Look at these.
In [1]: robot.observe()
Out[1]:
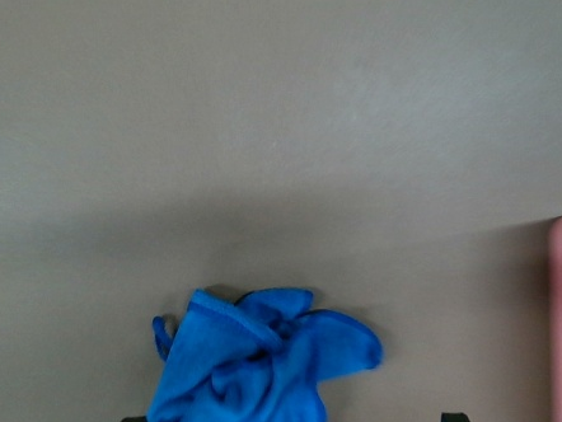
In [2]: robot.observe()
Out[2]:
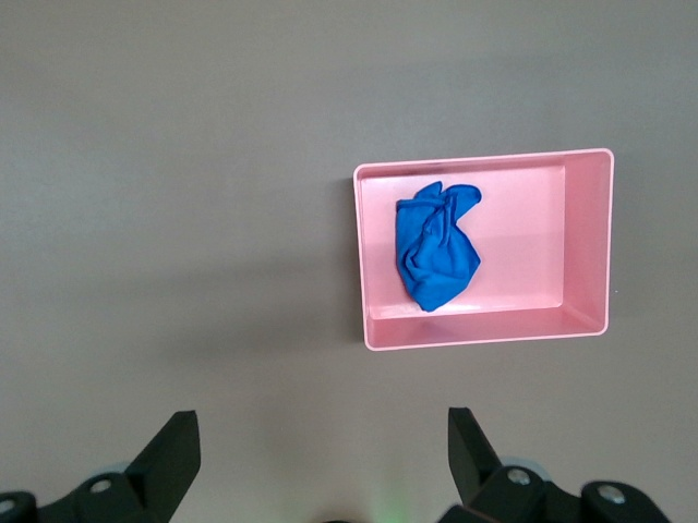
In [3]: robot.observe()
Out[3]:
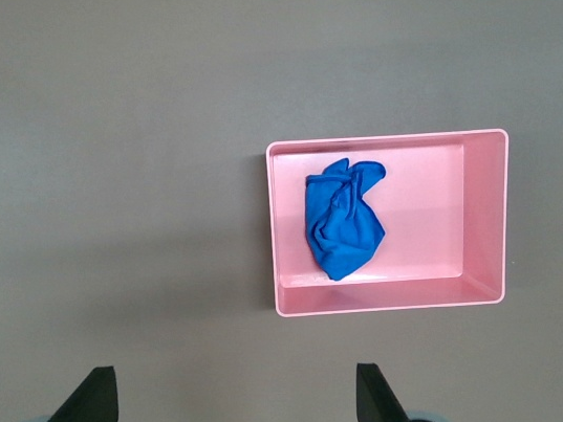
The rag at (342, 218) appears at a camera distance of 62.5 centimeters.
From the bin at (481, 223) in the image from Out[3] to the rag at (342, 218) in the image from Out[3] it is 20.5 centimeters.
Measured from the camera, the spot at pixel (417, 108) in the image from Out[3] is 63.2 centimeters away.
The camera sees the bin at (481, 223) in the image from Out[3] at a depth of 61.2 centimeters.
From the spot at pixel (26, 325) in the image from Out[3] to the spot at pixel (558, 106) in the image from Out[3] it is 91.9 centimeters.
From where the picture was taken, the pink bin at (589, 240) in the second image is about 57.2 centimeters away.
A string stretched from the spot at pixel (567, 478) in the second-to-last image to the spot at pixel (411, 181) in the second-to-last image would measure 55.9 centimeters.
